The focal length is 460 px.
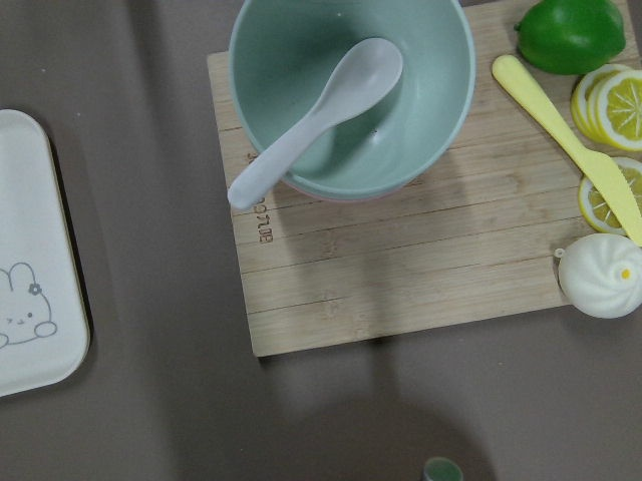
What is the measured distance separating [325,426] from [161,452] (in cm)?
13.0

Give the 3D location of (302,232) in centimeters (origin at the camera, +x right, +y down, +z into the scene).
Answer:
(-1.4, -0.4, 35.4)

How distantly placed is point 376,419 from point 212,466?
133 mm

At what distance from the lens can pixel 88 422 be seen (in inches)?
14.29

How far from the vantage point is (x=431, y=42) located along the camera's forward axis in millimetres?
276

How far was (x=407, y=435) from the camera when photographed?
0.35 meters

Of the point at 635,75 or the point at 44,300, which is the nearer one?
the point at 635,75

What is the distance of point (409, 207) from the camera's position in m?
0.35

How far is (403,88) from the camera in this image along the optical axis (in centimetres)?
30.1

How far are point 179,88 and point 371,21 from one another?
0.17 m

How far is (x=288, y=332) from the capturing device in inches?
13.79

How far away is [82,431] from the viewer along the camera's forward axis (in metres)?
0.36

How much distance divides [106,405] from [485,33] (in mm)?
415

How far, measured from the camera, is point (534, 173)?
0.35 m

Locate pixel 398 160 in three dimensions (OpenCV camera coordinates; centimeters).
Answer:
(4.8, -4.9, 28.9)

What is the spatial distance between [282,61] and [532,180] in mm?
205

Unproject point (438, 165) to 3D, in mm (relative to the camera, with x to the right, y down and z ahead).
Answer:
(90, -56, 354)

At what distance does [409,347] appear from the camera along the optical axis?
358 millimetres

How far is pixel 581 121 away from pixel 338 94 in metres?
0.19
